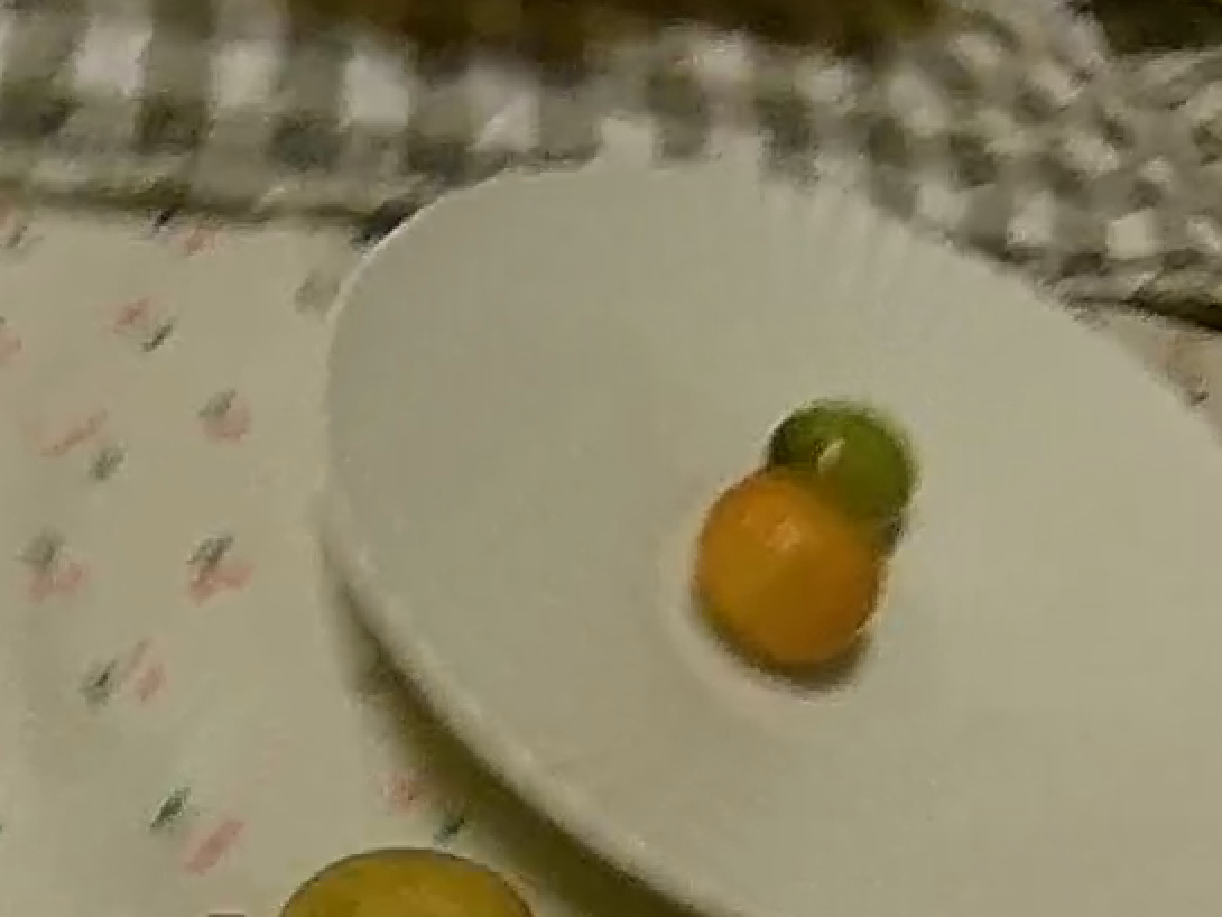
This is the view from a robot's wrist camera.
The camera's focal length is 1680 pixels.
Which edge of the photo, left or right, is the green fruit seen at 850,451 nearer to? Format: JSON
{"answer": "right"}
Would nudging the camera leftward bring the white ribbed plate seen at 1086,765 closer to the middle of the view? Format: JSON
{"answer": "no"}
